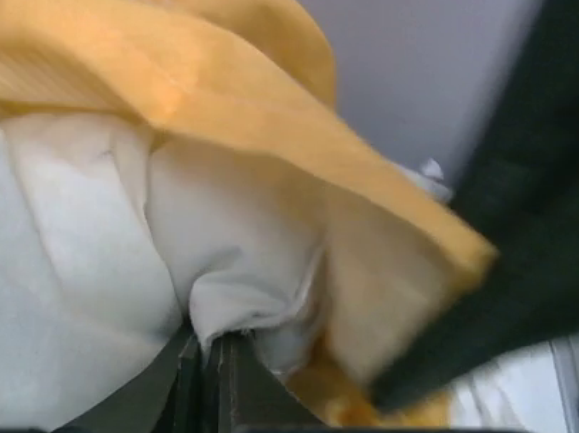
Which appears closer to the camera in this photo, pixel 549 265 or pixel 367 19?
pixel 549 265

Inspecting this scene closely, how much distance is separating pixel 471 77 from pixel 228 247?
1.222ft

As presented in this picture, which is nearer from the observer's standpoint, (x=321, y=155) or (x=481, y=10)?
(x=321, y=155)

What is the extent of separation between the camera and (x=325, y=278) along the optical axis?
0.134 m

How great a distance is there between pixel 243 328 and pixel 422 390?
0.043 m

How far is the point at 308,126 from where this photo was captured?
0.326ft

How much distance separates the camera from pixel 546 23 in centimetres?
8.4

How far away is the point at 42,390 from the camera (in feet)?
0.354

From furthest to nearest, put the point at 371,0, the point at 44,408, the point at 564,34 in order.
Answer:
the point at 371,0 > the point at 44,408 > the point at 564,34

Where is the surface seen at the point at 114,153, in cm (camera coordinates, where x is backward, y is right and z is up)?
(-13.1, -4.1, 1.5)

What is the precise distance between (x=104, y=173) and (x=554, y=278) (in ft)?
0.308

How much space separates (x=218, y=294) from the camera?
123 mm

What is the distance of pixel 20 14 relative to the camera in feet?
0.363

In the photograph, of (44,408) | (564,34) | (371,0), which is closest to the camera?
(564,34)

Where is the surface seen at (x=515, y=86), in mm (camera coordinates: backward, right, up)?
(-86, 33, 19)

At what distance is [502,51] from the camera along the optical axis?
0.431 m

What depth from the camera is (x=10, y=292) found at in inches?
4.36

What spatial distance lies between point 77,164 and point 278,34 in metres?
0.215

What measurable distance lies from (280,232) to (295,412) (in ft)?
0.180

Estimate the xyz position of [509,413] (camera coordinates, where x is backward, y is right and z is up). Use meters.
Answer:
(-0.357, 0.139, -0.125)

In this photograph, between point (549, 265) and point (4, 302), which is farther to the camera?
point (4, 302)

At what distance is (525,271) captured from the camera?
8.5 cm

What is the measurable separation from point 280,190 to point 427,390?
2.21 inches
